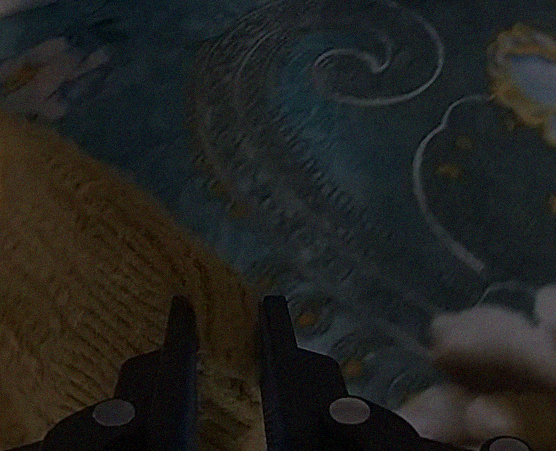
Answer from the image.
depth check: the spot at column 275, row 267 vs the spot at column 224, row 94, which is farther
the spot at column 224, row 94
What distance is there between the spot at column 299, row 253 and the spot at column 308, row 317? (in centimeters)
3.0 cm
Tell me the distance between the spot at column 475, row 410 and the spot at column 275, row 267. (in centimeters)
10.6 cm
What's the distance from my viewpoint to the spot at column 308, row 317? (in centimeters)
21.9 cm
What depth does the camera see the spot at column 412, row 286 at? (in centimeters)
21.8 cm
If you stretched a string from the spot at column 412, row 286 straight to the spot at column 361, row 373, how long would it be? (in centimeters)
4.3 cm
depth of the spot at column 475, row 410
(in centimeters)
18.9 cm
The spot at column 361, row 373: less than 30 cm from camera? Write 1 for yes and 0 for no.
1
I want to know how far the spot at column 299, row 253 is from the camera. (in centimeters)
23.3 cm
